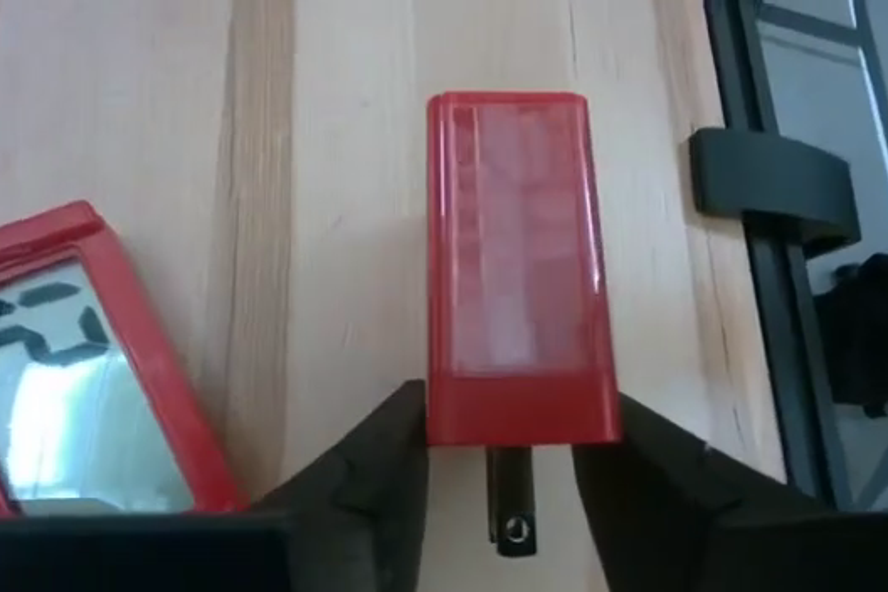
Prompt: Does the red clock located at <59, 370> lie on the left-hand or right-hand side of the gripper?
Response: left

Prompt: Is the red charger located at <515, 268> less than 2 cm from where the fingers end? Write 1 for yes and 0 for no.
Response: 0

